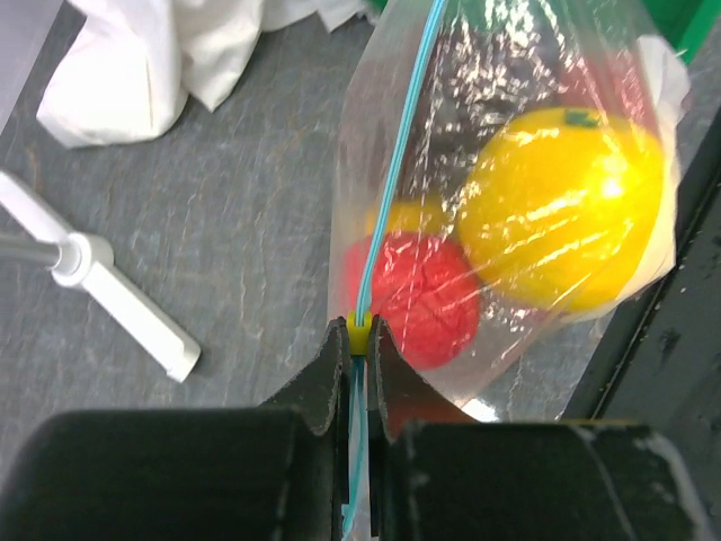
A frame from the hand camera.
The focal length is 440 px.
If you measured straight from the spot at pixel (284,395) to the spot at pixel (245,80) with a ruler, what would you get in centimeters? Return JSON.
=> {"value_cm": 41.9}
Say how far the spot at pixel (638,221) is from the spot at pixel (92,213). [centimeters] Return JSON.
=> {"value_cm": 51.3}
Checking: how far is the spot at pixel (617,123) from my camera right now in centimeters? Return JSON.
=> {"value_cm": 15.1}
What's the distance from my viewpoint to the spot at pixel (92,213) in centimeters? Return JSON.
=> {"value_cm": 47.7}
Say how far the spot at pixel (569,272) is from the spot at pixel (595,284). [centimeters] Return JSON.
=> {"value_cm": 1.0}
Is it the case that the spot at pixel (595,284) lies farther from the camera than the spot at pixel (245,80)? Return JSON.
=> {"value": false}
So how far away from us is the spot at pixel (638,221) in this picture in centimeters? Return JSON.
=> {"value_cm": 14.5}
How far is the spot at pixel (284,395) from me, looking through this camera in centimeters? Return JSON.
=> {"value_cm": 8.5}
